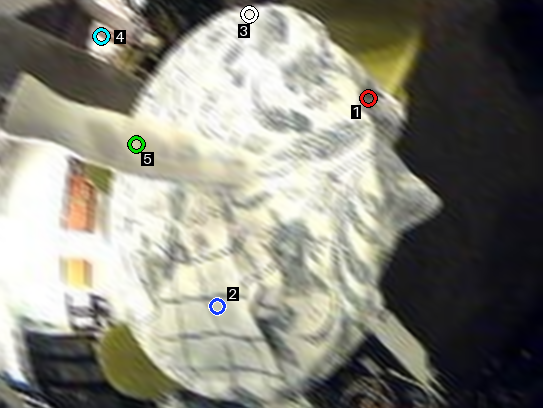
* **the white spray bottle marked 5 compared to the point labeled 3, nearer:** The white spray bottle marked 5
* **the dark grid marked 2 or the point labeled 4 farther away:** The point labeled 4
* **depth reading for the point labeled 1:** 11.3 inches
